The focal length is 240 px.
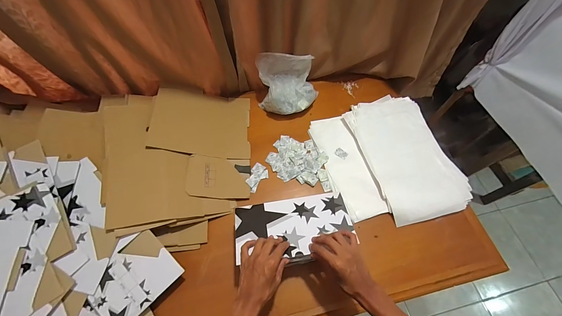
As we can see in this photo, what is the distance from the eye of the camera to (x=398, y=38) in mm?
793

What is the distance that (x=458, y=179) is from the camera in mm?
739

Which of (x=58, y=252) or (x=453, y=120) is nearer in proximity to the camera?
(x=58, y=252)

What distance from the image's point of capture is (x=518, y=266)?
1.379 m

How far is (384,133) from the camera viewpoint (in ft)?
2.634

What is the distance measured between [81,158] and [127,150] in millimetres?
134

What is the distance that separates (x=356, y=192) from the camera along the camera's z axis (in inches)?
29.52

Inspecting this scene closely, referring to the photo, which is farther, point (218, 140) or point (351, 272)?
point (218, 140)

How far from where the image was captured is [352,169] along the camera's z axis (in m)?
0.779

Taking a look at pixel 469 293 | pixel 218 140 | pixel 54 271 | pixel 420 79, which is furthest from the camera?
pixel 469 293

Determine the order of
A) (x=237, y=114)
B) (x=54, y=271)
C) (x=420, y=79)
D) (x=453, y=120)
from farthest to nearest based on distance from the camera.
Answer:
1. (x=453, y=120)
2. (x=420, y=79)
3. (x=237, y=114)
4. (x=54, y=271)

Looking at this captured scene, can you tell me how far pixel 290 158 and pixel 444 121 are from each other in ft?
5.367

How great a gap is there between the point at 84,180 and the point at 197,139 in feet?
1.021

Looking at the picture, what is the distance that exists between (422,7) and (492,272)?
761 mm

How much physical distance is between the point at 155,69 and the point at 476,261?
1100mm

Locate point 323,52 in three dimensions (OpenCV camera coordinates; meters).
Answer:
(0.152, -0.379, 0.854)

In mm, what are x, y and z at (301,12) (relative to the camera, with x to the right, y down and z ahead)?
(60, -426, 698)

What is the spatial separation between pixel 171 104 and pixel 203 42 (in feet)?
0.749

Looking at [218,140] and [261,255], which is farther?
[218,140]

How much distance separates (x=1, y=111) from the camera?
0.754 m

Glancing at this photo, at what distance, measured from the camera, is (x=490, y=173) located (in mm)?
1508

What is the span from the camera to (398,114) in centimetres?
85.0

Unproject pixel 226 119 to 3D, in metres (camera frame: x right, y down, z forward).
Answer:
(-0.194, -0.139, 0.855)
